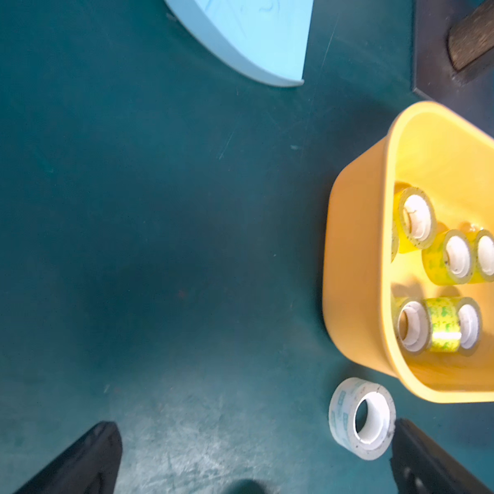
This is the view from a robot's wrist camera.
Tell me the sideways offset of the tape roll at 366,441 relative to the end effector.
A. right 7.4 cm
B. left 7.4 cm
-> A. right 7.4 cm
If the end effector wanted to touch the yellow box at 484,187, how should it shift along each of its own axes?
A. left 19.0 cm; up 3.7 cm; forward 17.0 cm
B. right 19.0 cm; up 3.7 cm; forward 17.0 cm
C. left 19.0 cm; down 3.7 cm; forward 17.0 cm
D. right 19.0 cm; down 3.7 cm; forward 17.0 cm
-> B. right 19.0 cm; up 3.7 cm; forward 17.0 cm
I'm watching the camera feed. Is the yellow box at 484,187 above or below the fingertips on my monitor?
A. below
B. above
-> B. above
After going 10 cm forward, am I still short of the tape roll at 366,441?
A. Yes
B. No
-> B. No
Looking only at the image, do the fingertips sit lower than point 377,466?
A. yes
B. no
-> B. no
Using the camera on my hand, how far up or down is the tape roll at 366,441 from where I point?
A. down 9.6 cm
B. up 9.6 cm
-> A. down 9.6 cm
